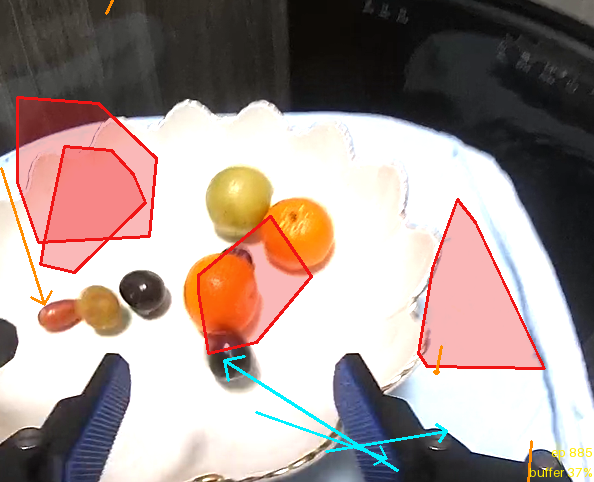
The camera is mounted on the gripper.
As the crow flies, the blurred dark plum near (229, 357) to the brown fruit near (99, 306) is 85 millimetres.
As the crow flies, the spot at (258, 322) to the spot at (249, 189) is 86 millimetres.
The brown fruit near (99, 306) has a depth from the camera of 208 millimetres.
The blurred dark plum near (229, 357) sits 190 millimetres from the camera.
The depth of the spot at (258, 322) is 231 millimetres.
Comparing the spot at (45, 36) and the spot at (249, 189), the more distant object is the spot at (45, 36).
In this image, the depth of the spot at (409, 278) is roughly 195 millimetres.
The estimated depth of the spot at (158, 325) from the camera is 227 millimetres.
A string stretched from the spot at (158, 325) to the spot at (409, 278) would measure 147 millimetres.
